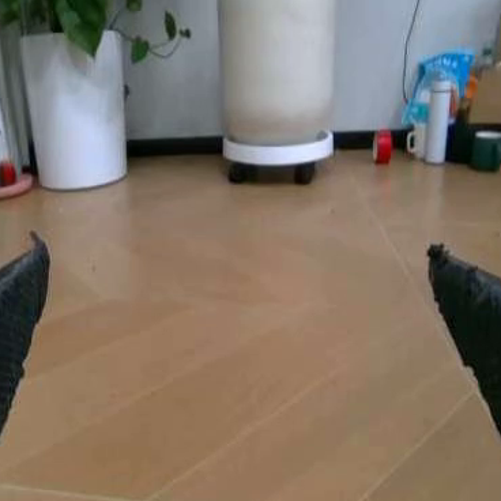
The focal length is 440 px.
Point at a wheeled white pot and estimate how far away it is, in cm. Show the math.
Pixel: (277, 59)
Endpoints: (220, 73), (332, 75)
Size in pixels = √((332 - 220)² + (75 - 73)²) = 112 px
Real size ≈ 37.3 cm
Distance = focal length × real size / size in pixels = 440 × 37.3 / 112 = 146.5 cm
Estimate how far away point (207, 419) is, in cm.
59.8
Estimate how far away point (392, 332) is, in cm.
73.8
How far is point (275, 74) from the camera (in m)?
1.409
